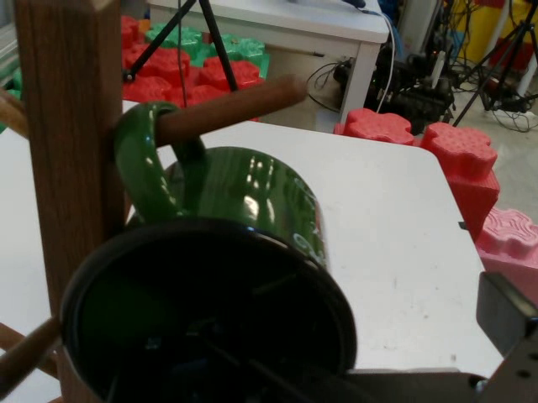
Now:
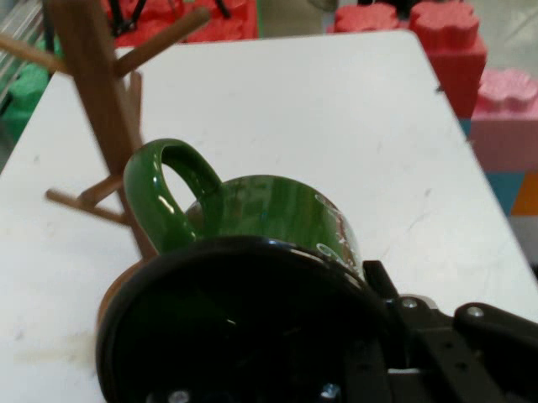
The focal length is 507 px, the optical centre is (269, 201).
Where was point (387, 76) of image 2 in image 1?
[407, 195]
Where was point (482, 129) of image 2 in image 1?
hidden
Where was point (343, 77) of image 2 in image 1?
[357, 185]
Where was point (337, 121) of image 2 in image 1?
[348, 236]
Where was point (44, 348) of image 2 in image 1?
out of view
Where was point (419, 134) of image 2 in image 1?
[443, 274]
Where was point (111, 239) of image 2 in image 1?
hidden
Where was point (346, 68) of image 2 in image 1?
[361, 176]
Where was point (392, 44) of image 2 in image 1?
[411, 160]
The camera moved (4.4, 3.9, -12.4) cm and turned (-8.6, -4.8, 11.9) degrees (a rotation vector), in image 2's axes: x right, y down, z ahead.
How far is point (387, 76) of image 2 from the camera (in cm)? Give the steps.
Match in image 1: (407, 195)
Lens distortion: small
Without the rotation = (407, 195) rotated by (8.6, 4.8, -11.9) degrees = (444, 83)
Parallax in x = 444 - 387 = 57 px
Pixels from centre = 444 - 269 = 175 px
Depth = (focal length * move right - pixels from centre * move ahead) / parallax = (507 * 4.4 - 175 * (-12.4)) / 57 = (2230.8 - (-2170)) / 57 = 4400.8 / 57 = 77.2 cm
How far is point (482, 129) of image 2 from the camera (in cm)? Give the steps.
Match in image 1: hidden, so can't triangulate
Depth by eye: about 112.3 cm
